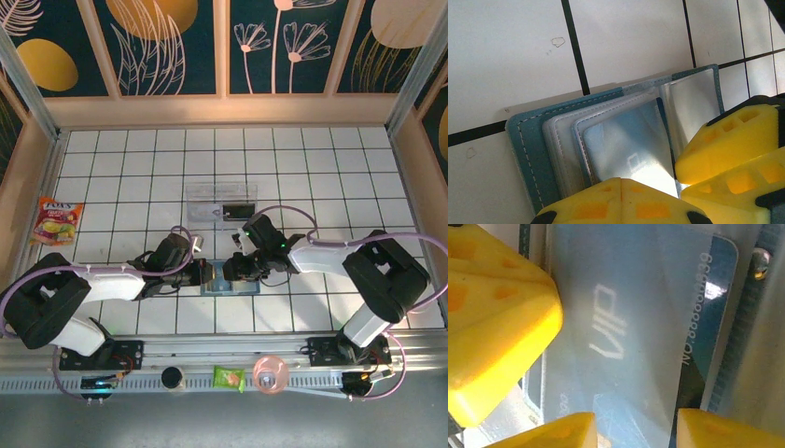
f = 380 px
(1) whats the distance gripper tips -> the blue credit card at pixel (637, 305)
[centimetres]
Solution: around 3.1 cm
